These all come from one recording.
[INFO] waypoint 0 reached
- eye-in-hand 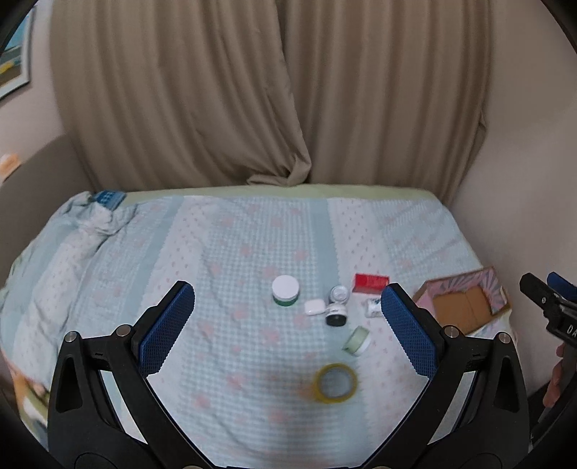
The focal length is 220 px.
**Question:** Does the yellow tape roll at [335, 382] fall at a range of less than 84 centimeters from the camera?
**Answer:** yes

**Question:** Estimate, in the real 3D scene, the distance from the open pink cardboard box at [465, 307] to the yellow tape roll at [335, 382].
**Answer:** ~48.7 centimeters

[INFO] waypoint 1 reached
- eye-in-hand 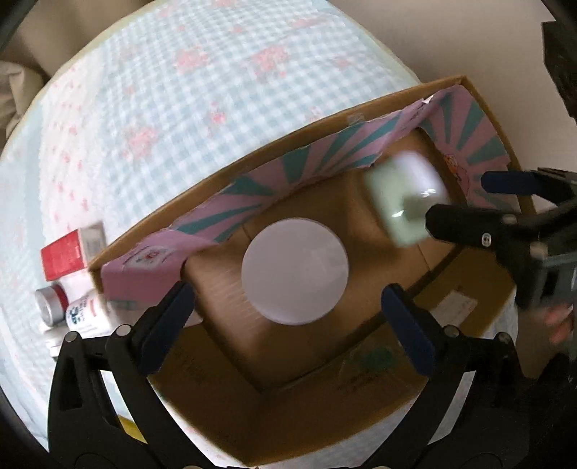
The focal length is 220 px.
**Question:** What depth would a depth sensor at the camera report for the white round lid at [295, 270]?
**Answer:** ~13.8 centimeters

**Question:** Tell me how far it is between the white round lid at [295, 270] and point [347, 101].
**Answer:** ~18.7 centimeters

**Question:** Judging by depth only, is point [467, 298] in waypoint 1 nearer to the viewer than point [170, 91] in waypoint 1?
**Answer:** yes

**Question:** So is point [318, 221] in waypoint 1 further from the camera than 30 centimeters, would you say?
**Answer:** no

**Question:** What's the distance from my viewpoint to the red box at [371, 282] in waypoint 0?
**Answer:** ~57.6 centimeters

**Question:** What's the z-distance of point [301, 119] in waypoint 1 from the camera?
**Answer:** ~20.4 centimeters

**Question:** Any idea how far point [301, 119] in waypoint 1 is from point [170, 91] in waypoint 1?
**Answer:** ~16.0 centimeters

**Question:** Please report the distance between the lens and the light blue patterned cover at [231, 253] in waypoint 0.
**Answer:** ~65.7 centimeters

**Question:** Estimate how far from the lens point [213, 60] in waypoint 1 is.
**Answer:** ~20.4 centimeters

